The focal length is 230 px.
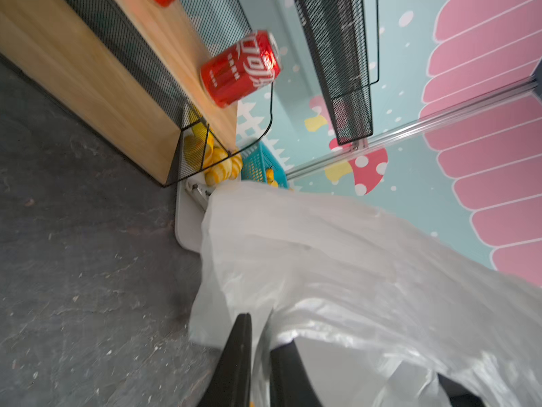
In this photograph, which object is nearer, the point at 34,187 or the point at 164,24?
the point at 34,187

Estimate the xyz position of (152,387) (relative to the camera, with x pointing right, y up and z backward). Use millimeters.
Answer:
(-166, -237, -314)

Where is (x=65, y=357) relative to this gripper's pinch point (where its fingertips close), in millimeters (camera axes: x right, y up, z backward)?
(-215, -106, -141)

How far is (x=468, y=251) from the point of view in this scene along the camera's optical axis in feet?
2.25

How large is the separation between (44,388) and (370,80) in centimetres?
82.4

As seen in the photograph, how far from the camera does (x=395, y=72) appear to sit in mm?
646

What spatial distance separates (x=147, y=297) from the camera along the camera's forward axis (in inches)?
13.40

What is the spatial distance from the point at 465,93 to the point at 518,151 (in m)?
0.22

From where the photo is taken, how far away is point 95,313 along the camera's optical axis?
0.27 metres

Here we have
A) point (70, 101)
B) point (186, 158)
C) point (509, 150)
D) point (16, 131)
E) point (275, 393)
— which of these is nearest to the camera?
point (275, 393)

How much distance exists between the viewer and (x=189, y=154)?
507mm

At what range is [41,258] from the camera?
0.24 m

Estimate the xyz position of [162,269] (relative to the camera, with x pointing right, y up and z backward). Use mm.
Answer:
(-186, -103, -380)

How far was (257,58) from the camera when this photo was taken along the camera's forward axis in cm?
29.4

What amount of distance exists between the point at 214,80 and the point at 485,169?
84.9 cm

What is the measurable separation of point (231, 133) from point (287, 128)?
412 mm

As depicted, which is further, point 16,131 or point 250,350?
point 16,131

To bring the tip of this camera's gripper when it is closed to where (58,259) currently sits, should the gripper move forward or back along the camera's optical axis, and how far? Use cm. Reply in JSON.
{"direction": "forward", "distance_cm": 15.5}

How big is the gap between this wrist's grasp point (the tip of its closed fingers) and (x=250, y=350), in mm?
20

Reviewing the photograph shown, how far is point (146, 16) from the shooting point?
246 mm

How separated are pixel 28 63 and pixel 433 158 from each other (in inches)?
39.56

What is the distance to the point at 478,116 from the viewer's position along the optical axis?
785mm

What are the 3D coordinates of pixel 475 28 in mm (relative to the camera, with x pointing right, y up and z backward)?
(503, 403, -574)

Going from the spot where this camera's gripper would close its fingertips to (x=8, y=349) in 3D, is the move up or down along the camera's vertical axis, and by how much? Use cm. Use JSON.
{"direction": "down", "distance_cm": 7.7}

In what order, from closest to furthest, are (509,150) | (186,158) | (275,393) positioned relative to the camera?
(275,393) < (186,158) < (509,150)

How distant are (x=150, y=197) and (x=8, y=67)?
22.4cm

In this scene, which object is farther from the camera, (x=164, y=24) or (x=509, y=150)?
(x=509, y=150)
